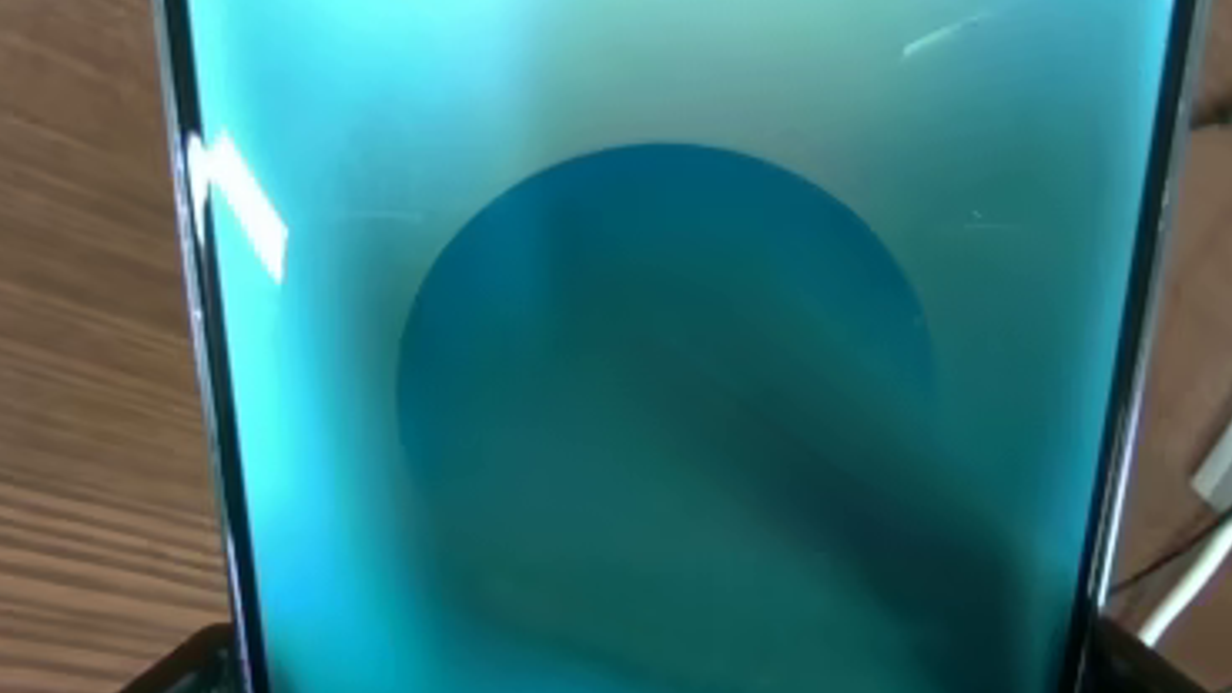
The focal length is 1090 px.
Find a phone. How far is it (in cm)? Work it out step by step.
Location: (681, 15)
Opposite edges: (192, 311), (1146, 311)
Size in pixels = 1146 − 192 = 954 px
Physical size ≈ 7.0 cm
Distance from the camera = focal length × physical size / size in pixels = 1090 × 7.0 / 954 = 8.0 cm
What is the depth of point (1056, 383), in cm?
8.1
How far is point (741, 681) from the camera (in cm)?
9.0
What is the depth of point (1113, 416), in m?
0.082
